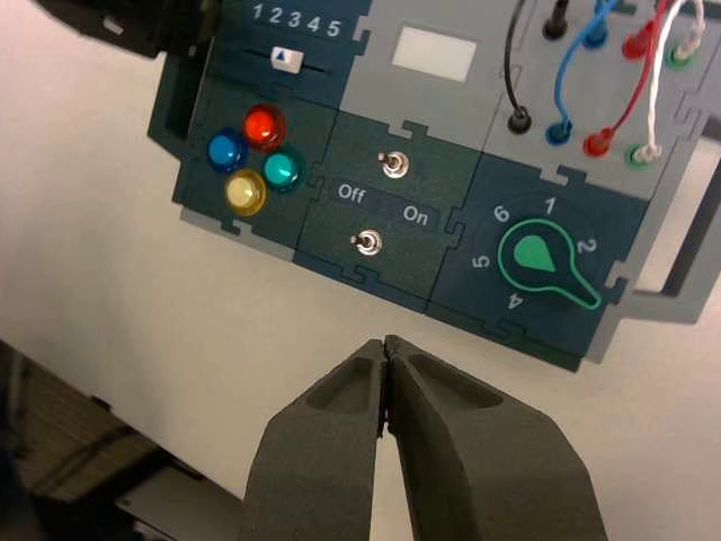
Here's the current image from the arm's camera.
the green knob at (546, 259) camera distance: 28 cm.
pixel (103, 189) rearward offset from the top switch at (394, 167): 15 cm.
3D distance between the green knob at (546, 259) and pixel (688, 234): 9 cm.
